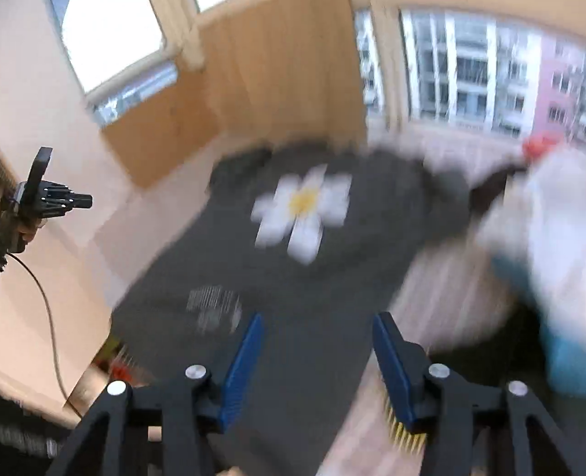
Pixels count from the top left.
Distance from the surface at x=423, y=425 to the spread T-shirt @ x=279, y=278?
Best guess: 37.9 cm.
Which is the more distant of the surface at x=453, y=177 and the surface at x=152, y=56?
The more distant is the surface at x=152, y=56.
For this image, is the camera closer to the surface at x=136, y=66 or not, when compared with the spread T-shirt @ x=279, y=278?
no
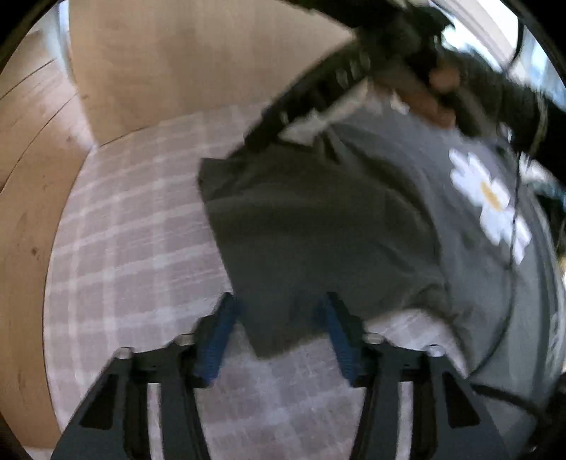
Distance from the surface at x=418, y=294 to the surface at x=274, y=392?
Best guess: 13.3 cm.
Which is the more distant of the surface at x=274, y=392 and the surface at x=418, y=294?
The more distant is the surface at x=418, y=294.
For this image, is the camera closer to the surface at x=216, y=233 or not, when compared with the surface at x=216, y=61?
yes
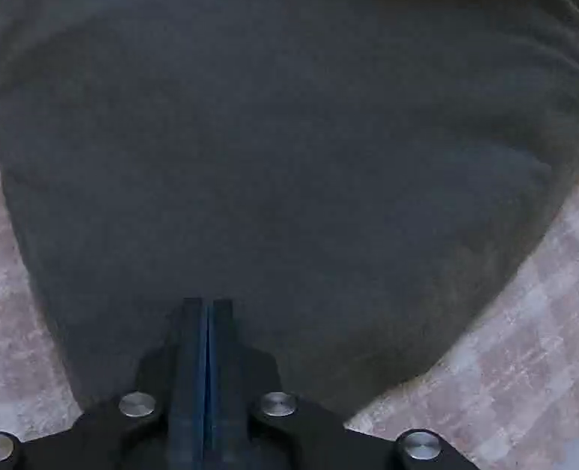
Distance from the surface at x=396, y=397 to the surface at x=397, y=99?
Best guess: 10.6 cm.
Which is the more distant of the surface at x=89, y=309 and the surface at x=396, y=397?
The more distant is the surface at x=396, y=397.
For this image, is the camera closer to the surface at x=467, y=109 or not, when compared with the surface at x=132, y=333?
no
